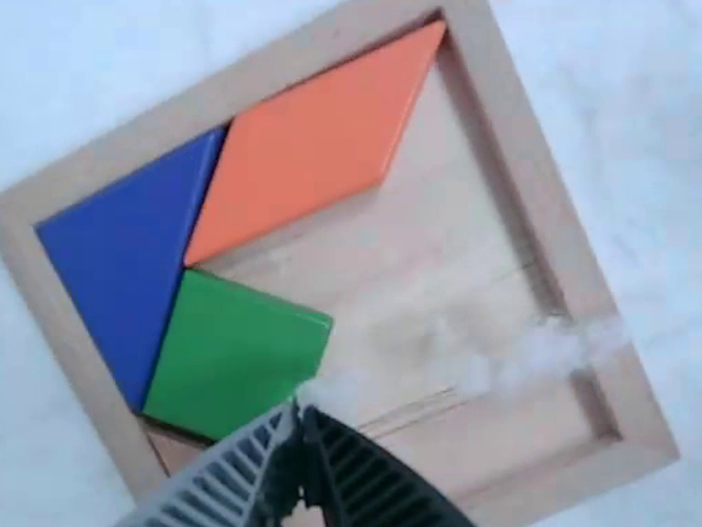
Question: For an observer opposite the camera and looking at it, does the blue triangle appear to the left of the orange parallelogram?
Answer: no

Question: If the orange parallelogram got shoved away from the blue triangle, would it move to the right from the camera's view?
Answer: yes

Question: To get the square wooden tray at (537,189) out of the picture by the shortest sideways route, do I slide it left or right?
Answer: right

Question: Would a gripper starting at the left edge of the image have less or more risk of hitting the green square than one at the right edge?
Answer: more

